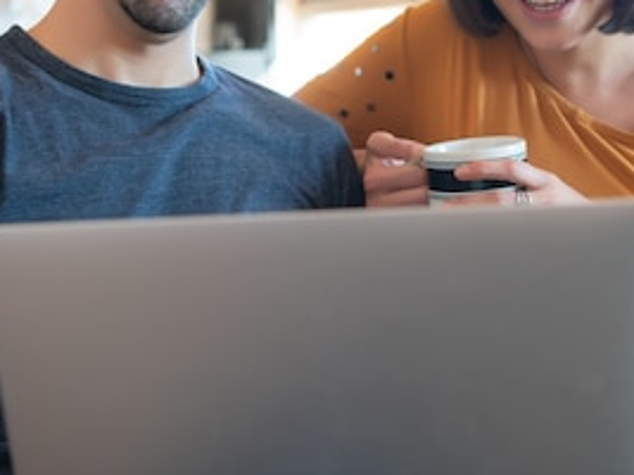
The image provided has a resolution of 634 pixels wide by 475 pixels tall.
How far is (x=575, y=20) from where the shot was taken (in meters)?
1.53

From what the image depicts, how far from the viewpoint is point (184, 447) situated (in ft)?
2.45

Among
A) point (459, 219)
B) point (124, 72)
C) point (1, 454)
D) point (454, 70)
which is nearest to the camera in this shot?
point (459, 219)

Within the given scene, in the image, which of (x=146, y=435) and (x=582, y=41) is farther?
(x=582, y=41)

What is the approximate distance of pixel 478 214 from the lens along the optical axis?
0.70 metres

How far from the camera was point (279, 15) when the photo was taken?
627 centimetres

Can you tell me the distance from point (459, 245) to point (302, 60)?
5523 millimetres

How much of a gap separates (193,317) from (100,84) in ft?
2.16

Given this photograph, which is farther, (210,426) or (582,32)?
(582,32)

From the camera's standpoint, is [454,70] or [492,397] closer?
[492,397]

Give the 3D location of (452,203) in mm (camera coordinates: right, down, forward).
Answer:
(117, -30, 1118)

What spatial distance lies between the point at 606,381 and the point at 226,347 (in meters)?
0.22

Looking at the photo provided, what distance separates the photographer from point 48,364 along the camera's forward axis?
2.38ft

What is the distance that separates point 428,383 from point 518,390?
0.05 m

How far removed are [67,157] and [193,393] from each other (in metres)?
0.58

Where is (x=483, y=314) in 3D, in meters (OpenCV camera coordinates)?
(0.09, 0.04, 0.72)

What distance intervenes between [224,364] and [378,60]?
102 cm

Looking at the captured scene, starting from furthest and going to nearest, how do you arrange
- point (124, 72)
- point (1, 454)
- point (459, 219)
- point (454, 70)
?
point (454, 70), point (124, 72), point (1, 454), point (459, 219)

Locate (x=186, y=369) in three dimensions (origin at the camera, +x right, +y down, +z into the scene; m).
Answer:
(-0.07, 0.07, 0.72)

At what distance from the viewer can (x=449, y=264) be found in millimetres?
705

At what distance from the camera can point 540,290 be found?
712 millimetres

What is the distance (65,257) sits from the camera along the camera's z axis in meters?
0.70

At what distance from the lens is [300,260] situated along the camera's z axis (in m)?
0.70
